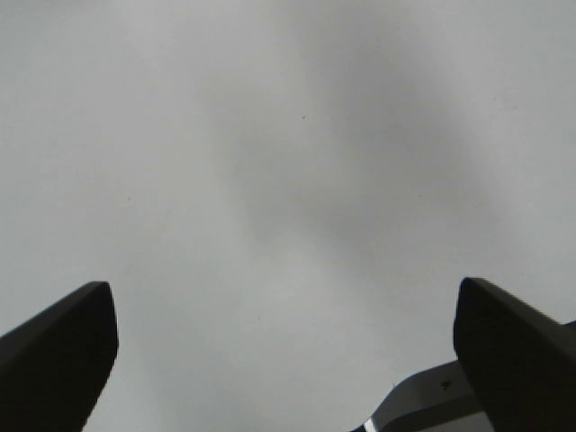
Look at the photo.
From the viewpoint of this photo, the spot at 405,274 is 0.309 m away.
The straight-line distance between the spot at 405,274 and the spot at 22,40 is 0.327 m.
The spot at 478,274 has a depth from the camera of 0.302 m.
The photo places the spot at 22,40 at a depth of 0.333 m.
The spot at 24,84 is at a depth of 0.335 m.
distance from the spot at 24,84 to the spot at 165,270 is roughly 0.174 m
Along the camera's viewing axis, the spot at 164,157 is 0.325 m out.
